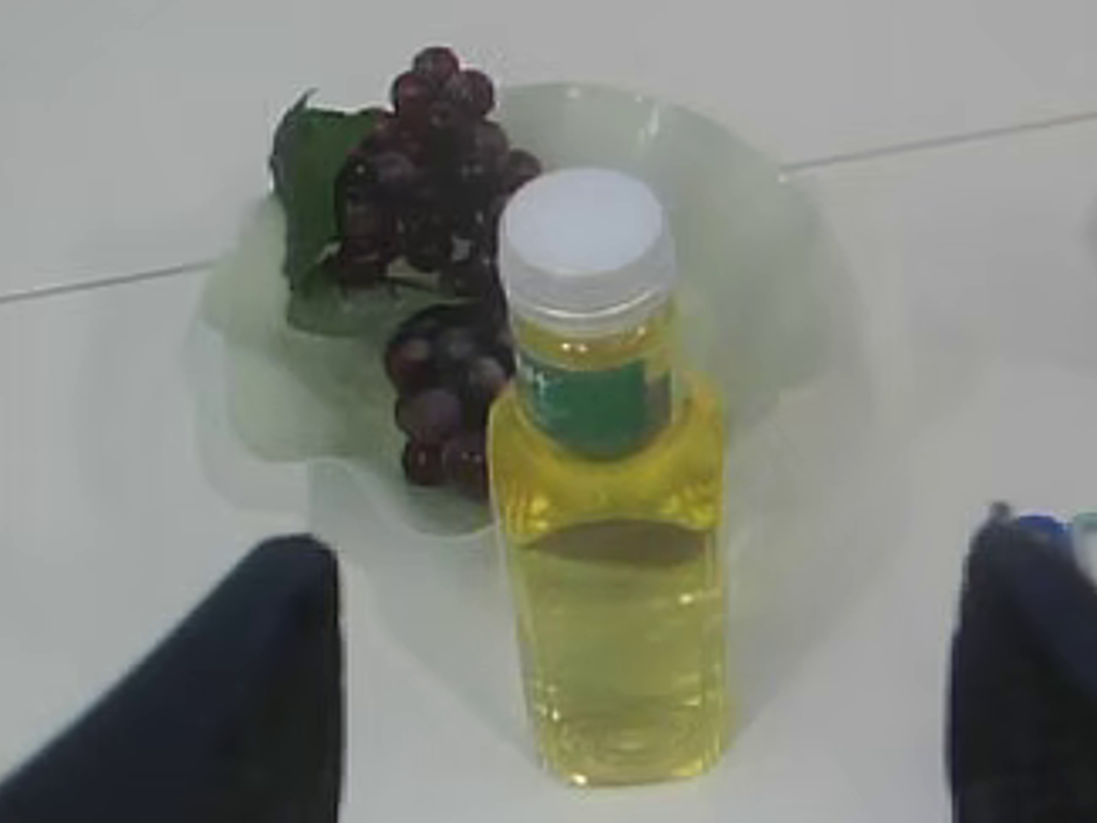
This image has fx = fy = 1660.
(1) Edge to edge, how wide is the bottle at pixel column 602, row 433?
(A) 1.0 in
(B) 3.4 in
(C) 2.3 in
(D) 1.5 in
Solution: C
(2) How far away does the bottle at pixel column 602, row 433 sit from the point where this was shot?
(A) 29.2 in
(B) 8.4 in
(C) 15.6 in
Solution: C
